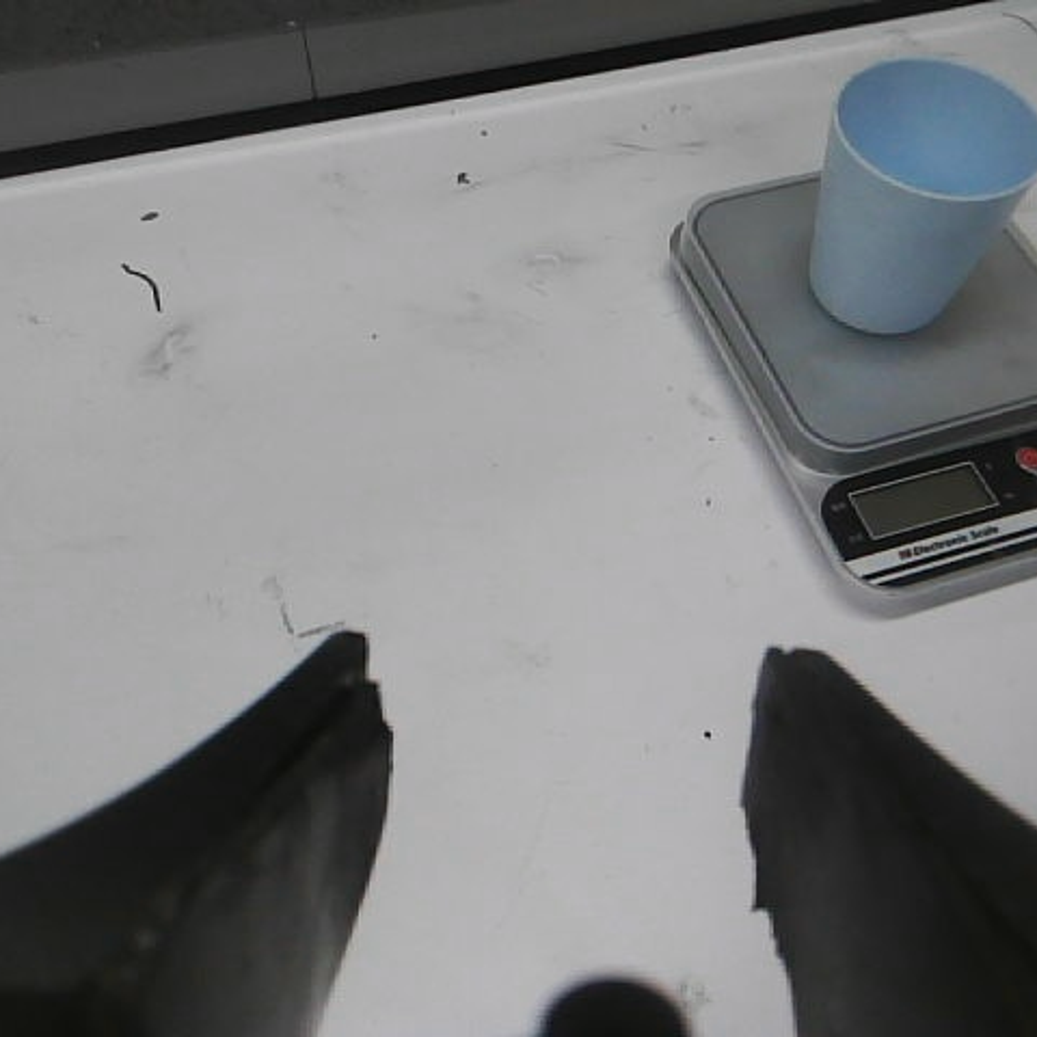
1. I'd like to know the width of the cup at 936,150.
Approximately 67 millimeters
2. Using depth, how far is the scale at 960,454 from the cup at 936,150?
Approximately 119 millimeters
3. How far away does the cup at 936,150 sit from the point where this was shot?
Approximately 414 millimeters
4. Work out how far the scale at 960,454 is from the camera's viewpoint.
Approximately 416 millimeters
